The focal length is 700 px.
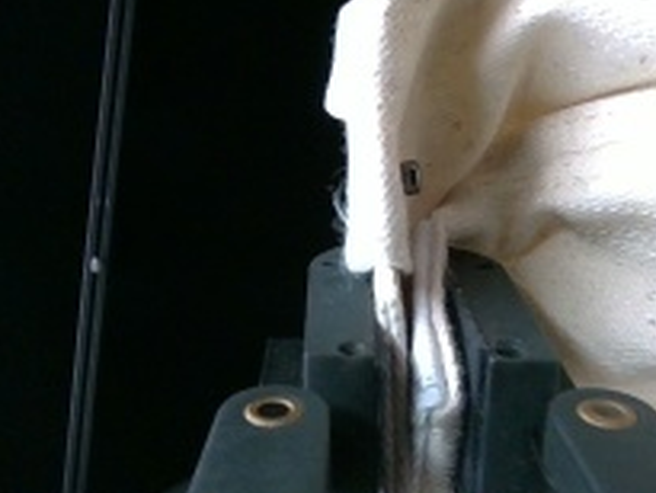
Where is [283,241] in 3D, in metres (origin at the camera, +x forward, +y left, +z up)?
(1.279, 0.081, 0.008)

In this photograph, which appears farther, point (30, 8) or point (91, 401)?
point (91, 401)

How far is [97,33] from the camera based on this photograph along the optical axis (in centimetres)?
111.3

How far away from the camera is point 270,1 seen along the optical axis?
46.65 inches

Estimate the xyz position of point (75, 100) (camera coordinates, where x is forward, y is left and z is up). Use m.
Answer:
(1.125, 0.405, 0.233)

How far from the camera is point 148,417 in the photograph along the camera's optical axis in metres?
1.272

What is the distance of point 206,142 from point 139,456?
588 millimetres

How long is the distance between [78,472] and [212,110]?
683mm

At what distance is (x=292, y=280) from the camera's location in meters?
1.299

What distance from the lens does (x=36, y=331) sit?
1.179 meters

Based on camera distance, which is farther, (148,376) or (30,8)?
(148,376)

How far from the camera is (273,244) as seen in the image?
1.274 metres

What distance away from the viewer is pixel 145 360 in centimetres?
124.7

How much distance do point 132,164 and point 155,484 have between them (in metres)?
0.602

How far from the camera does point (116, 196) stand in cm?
117.2

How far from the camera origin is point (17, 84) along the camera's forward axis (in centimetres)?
109.6

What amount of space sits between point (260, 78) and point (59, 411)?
0.677 m

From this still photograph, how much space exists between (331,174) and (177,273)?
0.328 metres

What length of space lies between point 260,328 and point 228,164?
31.0 centimetres

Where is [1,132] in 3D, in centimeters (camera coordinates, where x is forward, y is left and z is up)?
(110.3, 51.3, 17.9)
